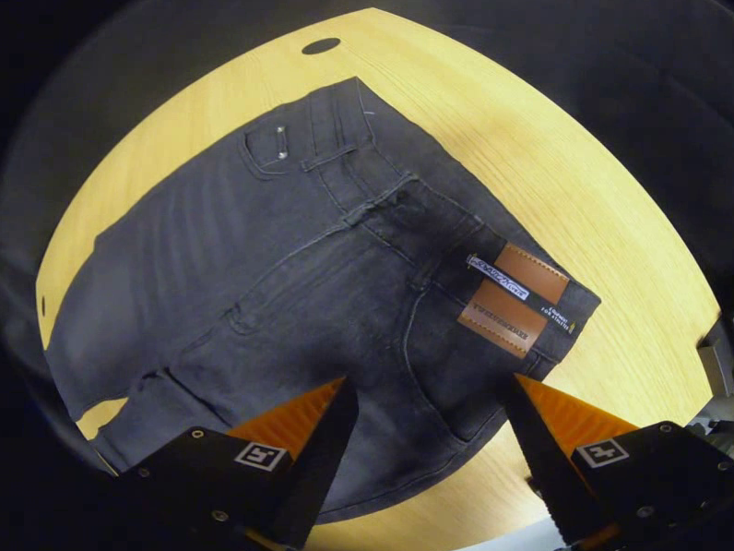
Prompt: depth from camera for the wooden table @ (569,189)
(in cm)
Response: 18.4 centimetres

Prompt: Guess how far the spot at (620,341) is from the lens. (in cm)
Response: 14.6 centimetres

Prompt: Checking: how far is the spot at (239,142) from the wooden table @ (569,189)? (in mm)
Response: 309 millimetres

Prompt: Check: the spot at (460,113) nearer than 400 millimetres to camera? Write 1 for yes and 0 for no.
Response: 1

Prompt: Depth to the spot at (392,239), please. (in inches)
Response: 7.1 inches

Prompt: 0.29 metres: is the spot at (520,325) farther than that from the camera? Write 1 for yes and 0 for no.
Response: 0

